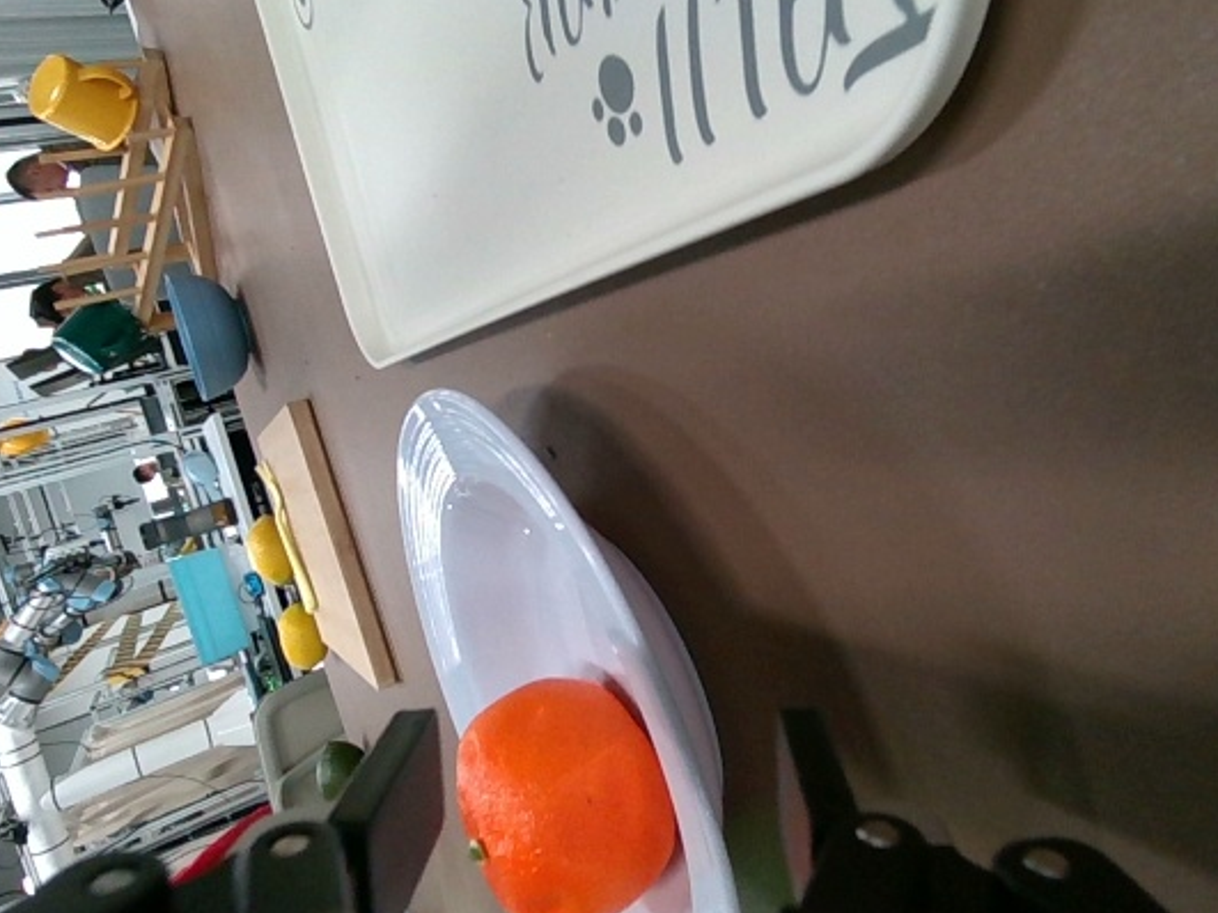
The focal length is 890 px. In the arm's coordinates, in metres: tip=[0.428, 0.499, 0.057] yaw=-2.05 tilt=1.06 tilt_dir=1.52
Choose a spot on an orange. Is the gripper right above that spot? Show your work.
Orange: pixel (560, 783)
Where the gripper would land: (834, 633)
Offset right in the picture ≈ -0.059 m
Offset up in the picture ≈ -0.079 m
Picture right, in the arm's axes = (cos(yaw), sin(yaw)) = (cos(-2.05), sin(-2.05)) = (-0.461, -0.887)
Picture up, in the arm's axes = (-sin(yaw), cos(yaw)) = (0.887, -0.461)
Move = offset right * picture right + offset up * picture up = -0.059 * (-0.461, -0.887) + (-0.079) * (0.887, -0.461) = (-0.043, 0.089) m
New position = tip + move = (0.428, 0.499) + (-0.043, 0.089) = (0.385, 0.588) m
Distance to move = sqrt((-0.043)^2 + 0.089^2) = 0.099 m
Lined up (within 0.02 m)? 0.099 >= 0.02, so no
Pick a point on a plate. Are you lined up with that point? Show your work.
Plate: pixel (526, 599)
Where the gripper would land: (834, 633)
Offset right in the picture ≈ -0.142 m
Offset up in the picture ≈ -0.080 m, ignoring height (the point only appears above the landing spot because of the viewpoint)
Picture right, in the arm's axes = (cos(yaw), sin(yaw)) = (cos(-2.05), sin(-2.05)) = (-0.461, -0.887)
Picture up, in the arm's axes = (-sin(yaw), cos(yaw)) = (0.887, -0.461)
Move = offset right * picture right + offset up * picture up = -0.142 * (-0.461, -0.887) + (-0.080) * (0.887, -0.461) = (-0.005, 0.163) m
New position = tip + move = (0.428, 0.499) + (-0.005, 0.163) = (0.423, 0.662) m
Distance to move = sqrt((-0.005)^2 + 0.163^2) = 0.163 m
Lined up (within 0.02 m)? 0.163 >= 0.02, so no
